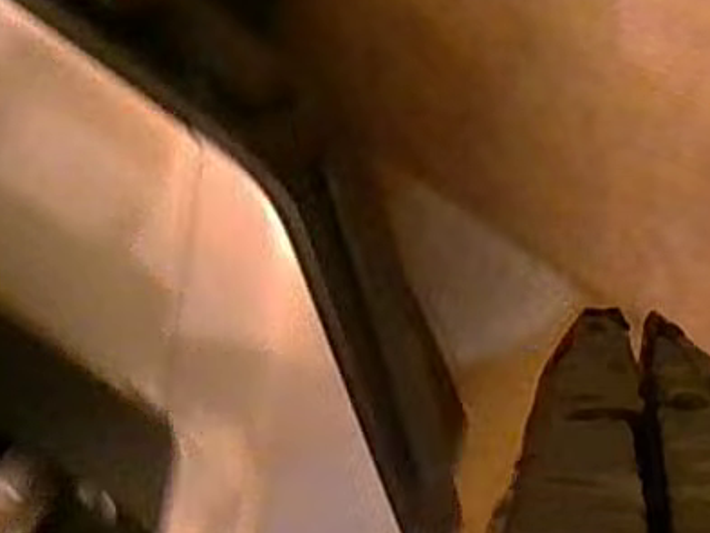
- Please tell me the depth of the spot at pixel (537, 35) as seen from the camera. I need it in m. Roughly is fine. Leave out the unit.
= 0.56
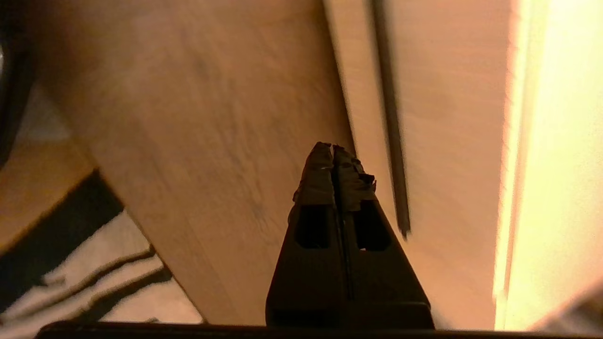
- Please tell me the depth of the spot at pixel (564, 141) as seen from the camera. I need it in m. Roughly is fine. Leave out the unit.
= 0.28
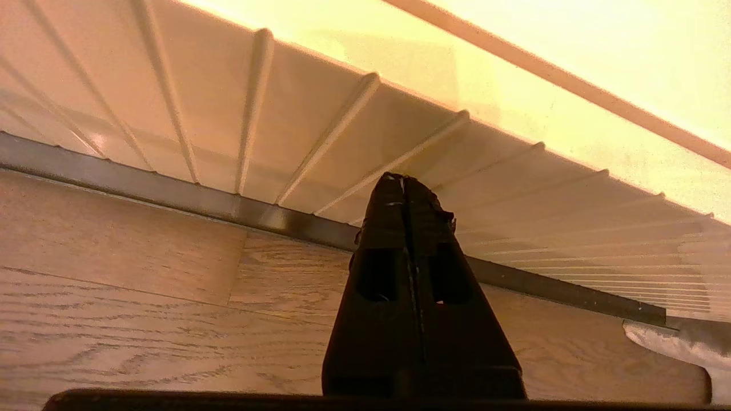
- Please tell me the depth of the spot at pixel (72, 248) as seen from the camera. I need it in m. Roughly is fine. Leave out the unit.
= 0.40
